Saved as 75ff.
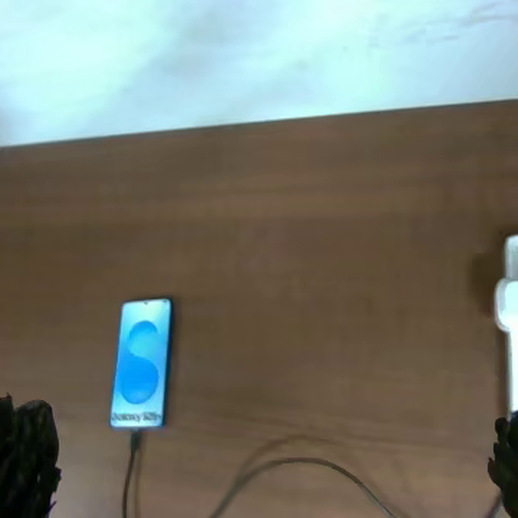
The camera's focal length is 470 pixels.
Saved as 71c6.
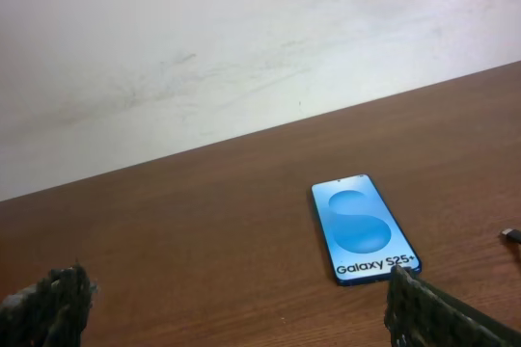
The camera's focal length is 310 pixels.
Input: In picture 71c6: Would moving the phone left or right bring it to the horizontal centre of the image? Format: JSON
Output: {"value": "left"}
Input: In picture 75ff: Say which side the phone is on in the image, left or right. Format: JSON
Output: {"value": "left"}
